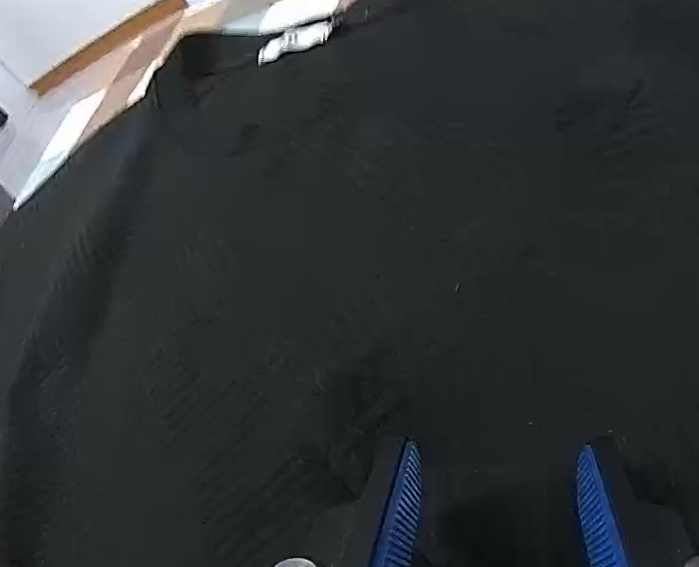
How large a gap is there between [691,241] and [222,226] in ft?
0.681

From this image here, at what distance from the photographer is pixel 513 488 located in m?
0.147

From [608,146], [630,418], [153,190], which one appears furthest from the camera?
[153,190]

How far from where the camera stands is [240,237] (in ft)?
0.908

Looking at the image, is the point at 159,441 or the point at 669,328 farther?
the point at 159,441

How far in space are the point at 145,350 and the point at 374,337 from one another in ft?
0.408

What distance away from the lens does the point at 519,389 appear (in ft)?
0.536

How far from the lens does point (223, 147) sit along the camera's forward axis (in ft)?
1.085

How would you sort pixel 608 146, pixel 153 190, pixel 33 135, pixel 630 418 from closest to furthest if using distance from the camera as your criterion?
1. pixel 630 418
2. pixel 608 146
3. pixel 153 190
4. pixel 33 135

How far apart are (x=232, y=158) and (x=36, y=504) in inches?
7.91

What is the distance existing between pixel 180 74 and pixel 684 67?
332 mm

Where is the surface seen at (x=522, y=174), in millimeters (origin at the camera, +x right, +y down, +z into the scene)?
(59, -38, 207)

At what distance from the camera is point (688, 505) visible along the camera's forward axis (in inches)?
4.75

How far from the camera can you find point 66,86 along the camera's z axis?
263.7 centimetres

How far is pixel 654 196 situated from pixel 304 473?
142 millimetres

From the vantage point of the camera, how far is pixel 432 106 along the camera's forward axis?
25.2 cm

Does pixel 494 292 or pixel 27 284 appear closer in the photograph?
pixel 494 292

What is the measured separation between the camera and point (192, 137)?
0.358 meters

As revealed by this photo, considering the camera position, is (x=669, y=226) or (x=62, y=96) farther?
(x=62, y=96)

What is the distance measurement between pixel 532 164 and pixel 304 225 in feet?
0.321

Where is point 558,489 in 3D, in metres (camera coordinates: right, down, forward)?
(0.051, 0.052, 0.141)

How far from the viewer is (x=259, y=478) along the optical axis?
0.201 metres

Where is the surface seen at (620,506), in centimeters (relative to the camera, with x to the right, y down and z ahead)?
(4.4, 3.8, 9.1)
